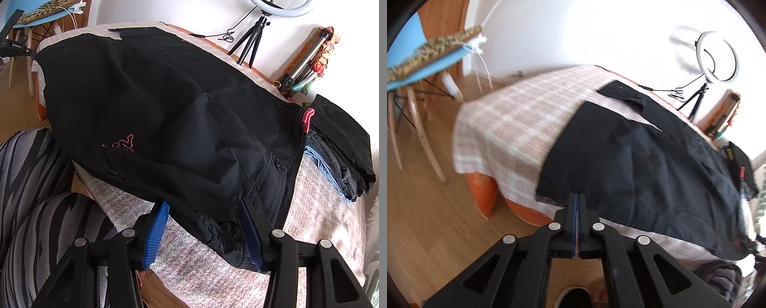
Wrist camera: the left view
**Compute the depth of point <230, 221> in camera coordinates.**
Around 15.5 cm.

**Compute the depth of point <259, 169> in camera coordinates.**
Around 20.6 cm.

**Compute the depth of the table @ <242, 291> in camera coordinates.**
Around 12.6 cm.

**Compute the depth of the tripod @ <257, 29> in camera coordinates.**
Around 41.7 cm.

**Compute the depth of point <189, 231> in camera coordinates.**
Around 14.0 cm.

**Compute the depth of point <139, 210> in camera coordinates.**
Around 15.3 cm.

